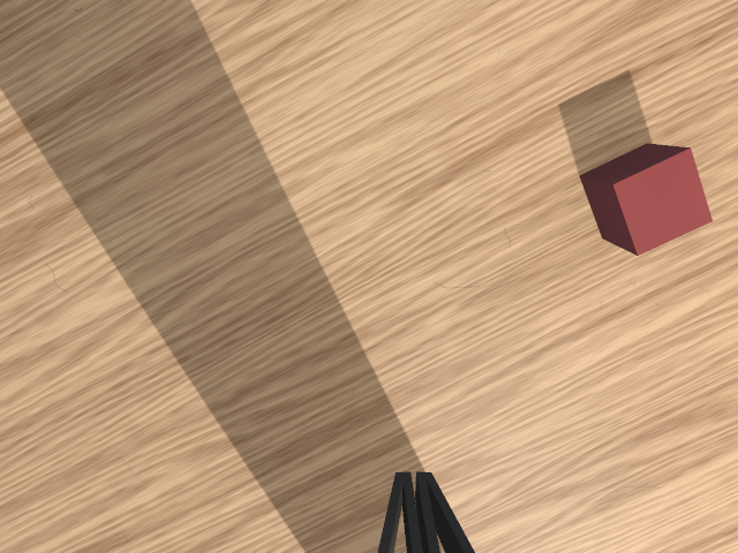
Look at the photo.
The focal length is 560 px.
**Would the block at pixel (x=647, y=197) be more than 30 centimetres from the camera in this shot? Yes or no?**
No.

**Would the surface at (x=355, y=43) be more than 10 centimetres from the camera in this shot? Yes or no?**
Yes.

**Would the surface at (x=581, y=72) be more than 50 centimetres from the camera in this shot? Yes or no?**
No.

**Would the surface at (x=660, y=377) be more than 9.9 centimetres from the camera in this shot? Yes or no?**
Yes.

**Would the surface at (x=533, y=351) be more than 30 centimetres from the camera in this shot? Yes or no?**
No.

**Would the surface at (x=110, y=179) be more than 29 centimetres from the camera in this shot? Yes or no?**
No.

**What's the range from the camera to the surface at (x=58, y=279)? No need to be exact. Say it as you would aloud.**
Twenty-two centimetres.

